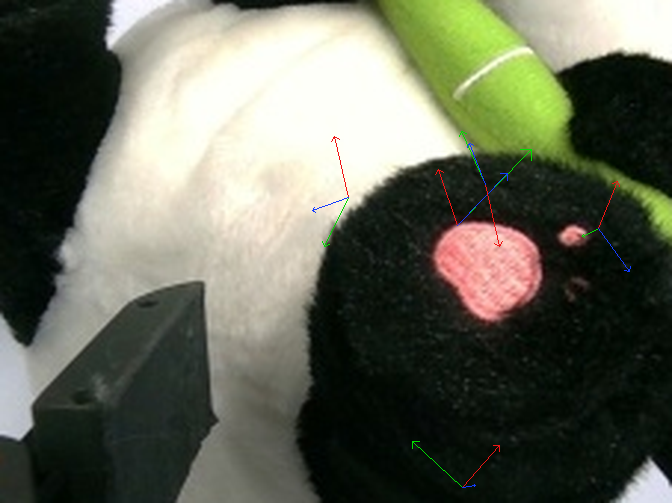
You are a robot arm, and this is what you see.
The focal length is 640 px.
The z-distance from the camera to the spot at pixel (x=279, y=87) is twelve centimetres.
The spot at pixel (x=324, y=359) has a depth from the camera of eight centimetres.
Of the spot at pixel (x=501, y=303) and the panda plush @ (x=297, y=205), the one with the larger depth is the panda plush @ (x=297, y=205).
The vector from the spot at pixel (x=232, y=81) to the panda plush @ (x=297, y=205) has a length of three centimetres.
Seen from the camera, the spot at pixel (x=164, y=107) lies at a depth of twelve centimetres.
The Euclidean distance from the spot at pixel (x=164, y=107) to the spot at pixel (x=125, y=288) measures three centimetres.
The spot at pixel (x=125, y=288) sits twelve centimetres from the camera.
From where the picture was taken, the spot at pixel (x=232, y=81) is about twelve centimetres away.
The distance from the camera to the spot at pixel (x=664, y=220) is eleven centimetres.
